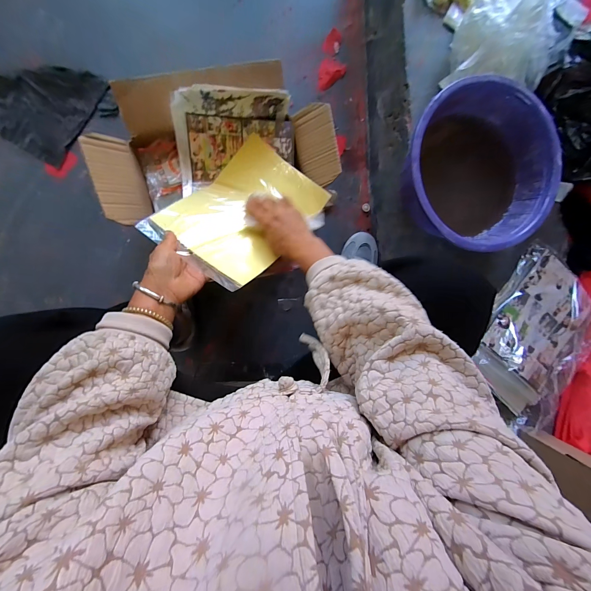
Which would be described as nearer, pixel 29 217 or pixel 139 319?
pixel 139 319

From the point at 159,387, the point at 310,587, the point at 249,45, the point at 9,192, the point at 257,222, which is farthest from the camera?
the point at 249,45

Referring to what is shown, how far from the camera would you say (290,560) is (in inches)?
4.75

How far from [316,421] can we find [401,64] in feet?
2.29

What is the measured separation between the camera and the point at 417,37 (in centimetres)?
55.3

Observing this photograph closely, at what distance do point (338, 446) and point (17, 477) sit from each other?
0.751ft

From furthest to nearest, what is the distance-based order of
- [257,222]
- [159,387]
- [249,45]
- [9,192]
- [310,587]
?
[249,45]
[9,192]
[257,222]
[159,387]
[310,587]

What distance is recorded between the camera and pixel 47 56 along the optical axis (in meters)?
0.62

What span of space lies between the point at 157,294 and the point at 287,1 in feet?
2.59

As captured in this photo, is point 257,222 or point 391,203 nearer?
point 257,222

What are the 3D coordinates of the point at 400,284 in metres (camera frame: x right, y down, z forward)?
(0.116, -0.012, 0.306)

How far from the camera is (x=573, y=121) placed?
529 millimetres

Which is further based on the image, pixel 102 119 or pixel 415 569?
pixel 102 119

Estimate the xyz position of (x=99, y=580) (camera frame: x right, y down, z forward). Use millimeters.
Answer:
(-84, 122, 119)

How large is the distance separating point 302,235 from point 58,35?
76.2 cm

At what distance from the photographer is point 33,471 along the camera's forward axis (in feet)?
0.66

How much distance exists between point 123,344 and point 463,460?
293 millimetres

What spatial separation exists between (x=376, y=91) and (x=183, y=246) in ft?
1.99

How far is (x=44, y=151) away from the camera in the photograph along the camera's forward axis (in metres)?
0.61

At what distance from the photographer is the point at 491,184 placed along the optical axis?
0.58m

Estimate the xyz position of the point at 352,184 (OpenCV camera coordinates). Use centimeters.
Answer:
(14.8, -29.0, 72.0)

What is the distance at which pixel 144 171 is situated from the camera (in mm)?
501

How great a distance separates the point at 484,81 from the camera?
45.9 centimetres
